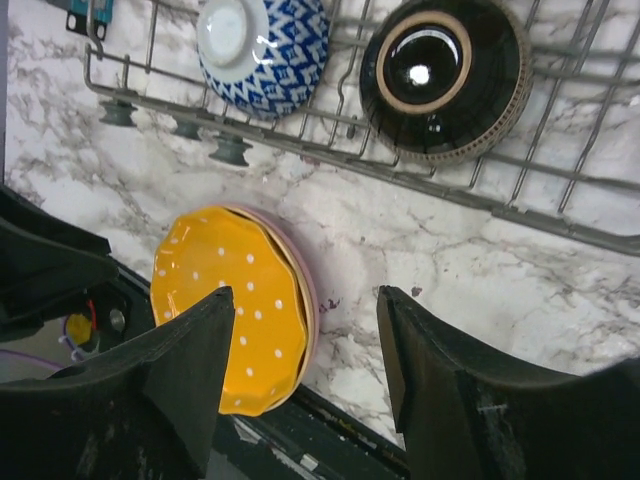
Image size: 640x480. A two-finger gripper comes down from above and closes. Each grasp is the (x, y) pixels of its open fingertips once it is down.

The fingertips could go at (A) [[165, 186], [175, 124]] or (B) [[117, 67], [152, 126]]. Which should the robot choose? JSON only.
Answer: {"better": "B", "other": "misses"}

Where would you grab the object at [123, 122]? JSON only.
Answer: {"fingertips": [[148, 144], [157, 81]]}

